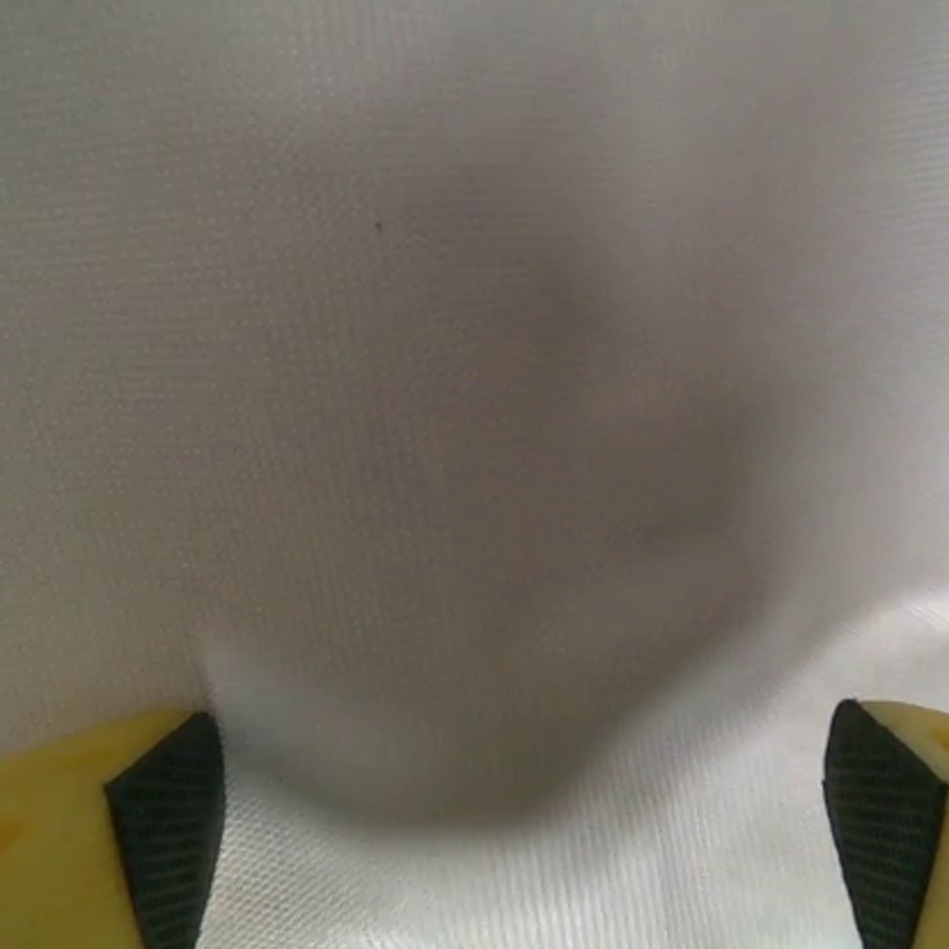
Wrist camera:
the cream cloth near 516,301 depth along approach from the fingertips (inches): 0.8
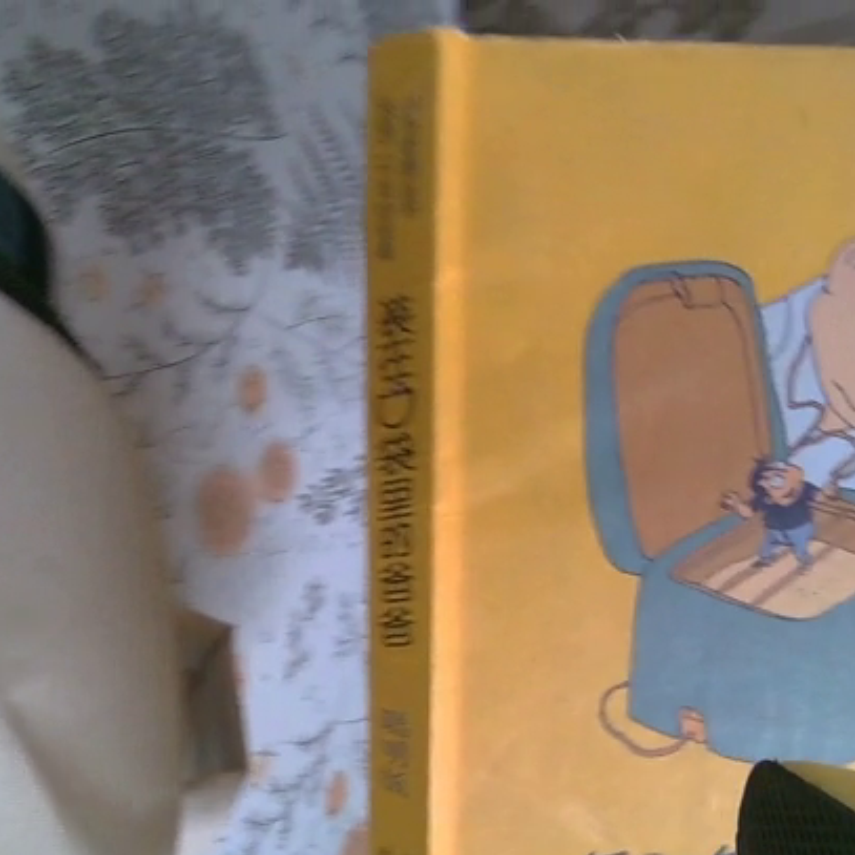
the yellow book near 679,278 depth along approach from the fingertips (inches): 2.7
